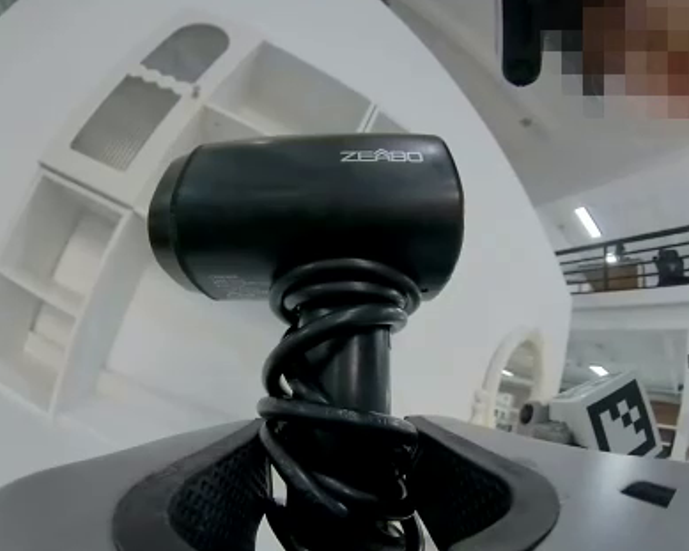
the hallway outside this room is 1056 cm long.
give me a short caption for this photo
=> a robot gripper holding a black hair dryer in a bright white room.
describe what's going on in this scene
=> a black hair dryer with its cord wrapped around the handle is held between two dark gripper fingers. behind it are white shelves with an arched cabinet door, and off to the right there's a railing, ceiling lights and a white block with a black and white square marker. part of the top right corner is pixelated.
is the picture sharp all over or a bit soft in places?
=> it's a bit soft, especially in the background, though the main object up front is fairly clear.
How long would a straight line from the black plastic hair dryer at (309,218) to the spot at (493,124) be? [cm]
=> 498.5cm
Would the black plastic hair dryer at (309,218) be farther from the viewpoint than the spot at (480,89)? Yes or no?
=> no
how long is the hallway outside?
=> the hallway is 1056 cm long.
